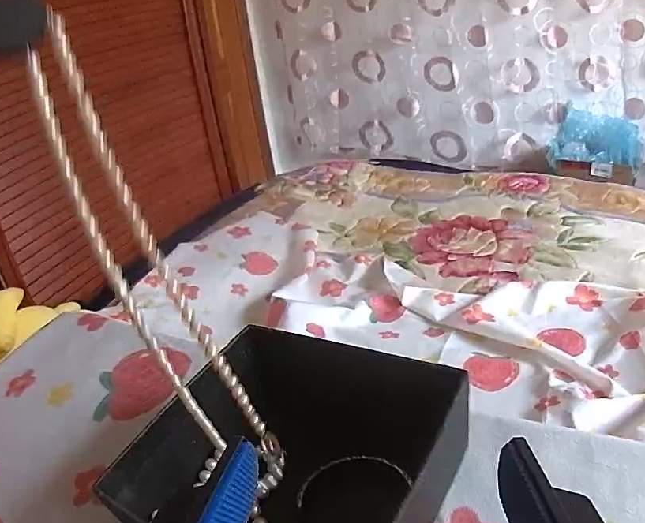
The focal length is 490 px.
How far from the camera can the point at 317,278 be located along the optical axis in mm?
936

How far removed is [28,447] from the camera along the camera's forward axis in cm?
29.2

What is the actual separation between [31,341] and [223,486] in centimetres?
43.7

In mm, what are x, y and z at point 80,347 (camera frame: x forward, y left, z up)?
(397, 221, -70)

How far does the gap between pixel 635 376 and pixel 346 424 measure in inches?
20.59

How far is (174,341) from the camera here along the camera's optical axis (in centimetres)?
37.4

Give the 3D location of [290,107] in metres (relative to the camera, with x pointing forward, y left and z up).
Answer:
(2.261, 0.162, 0.741)

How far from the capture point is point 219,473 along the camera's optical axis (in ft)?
0.315

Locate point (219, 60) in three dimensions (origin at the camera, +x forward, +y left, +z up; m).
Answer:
(1.290, 0.303, 0.579)

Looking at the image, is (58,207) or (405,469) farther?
(58,207)

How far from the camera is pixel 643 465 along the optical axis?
19.1 cm

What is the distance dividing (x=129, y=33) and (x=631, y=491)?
1.240 metres

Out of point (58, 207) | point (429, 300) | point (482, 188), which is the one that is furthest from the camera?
point (482, 188)

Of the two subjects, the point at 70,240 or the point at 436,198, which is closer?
the point at 70,240

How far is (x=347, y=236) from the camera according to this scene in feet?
3.706

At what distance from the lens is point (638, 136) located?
1.541 m

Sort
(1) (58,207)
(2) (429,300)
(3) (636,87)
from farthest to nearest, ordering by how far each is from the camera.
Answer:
(3) (636,87) → (1) (58,207) → (2) (429,300)

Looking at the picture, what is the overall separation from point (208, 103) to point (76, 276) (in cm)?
59.8

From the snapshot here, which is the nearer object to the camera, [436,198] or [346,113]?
[436,198]

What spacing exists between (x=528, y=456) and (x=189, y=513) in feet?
0.242

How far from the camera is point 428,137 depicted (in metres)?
2.022

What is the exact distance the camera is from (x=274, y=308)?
2.612ft

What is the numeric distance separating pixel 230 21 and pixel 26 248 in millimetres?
1600
